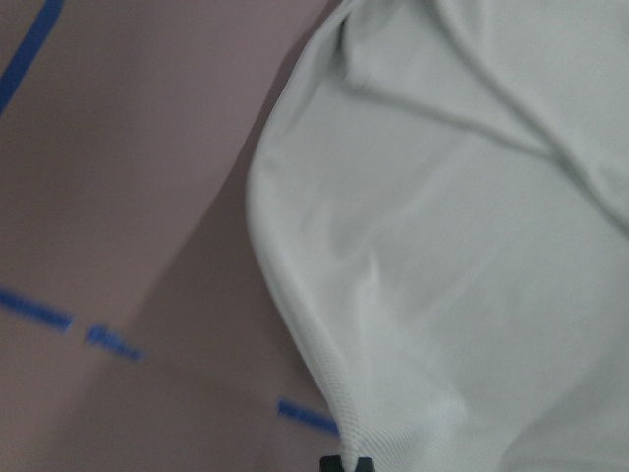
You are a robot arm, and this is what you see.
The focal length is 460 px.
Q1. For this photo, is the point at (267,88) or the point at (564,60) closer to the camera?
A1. the point at (267,88)

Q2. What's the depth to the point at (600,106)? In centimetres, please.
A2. approx. 37.1 centimetres

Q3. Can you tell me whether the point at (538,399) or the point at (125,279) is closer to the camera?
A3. the point at (125,279)

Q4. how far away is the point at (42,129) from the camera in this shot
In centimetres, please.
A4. approx. 25.5 centimetres

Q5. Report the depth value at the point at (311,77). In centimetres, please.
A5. approx. 29.8 centimetres

